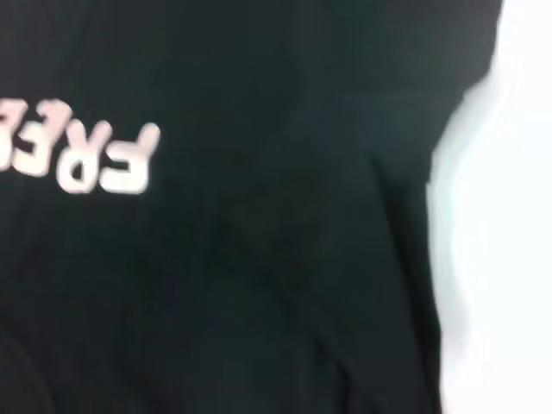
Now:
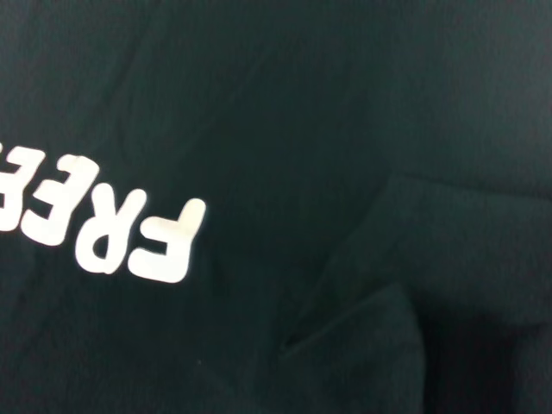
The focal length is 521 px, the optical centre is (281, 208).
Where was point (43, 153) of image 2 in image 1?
[24, 101]
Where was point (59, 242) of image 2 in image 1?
[44, 172]
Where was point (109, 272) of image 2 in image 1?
[86, 192]
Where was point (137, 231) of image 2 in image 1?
[104, 155]
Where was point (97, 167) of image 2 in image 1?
[69, 107]
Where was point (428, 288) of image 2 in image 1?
[331, 169]
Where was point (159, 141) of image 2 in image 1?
[117, 79]
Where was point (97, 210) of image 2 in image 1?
[71, 142]
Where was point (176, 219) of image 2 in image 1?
[134, 141]
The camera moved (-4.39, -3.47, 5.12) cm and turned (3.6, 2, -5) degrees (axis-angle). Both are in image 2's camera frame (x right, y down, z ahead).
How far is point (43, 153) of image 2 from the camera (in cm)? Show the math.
Same point in image 1: (24, 101)
Lens distortion: small
Without the rotation = (24, 101) rotated by (-3.6, -2, 5) degrees = (13, 110)
Disparity in y = 110 - 153 = -43 px
Pixels from centre = 110 - 208 = -98 px
Depth = (focal length * move down - pixels from centre * move ahead) / disparity = (521 * (-3.47) - (-98) * 5.12) / (-43) = (-1807.87 - (-501.76)) / (-43) = -1306.11 / (-43) = 30.4 cm
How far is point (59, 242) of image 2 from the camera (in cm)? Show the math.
Same point in image 1: (44, 172)
Lens distortion: small
Without the rotation = (44, 172) rotated by (-3.6, -2, 5) degrees = (25, 183)
Disparity in y = 183 - 242 = -59 px
Pixels from centre = 183 - 208 = -25 px
Depth = (focal length * move down - pixels from centre * move ahead) / disparity = (521 * (-3.47) - (-25) * 5.12) / (-59) = (-1807.87 - (-128)) / (-59) = -1679.87 / (-59) = 28.5 cm
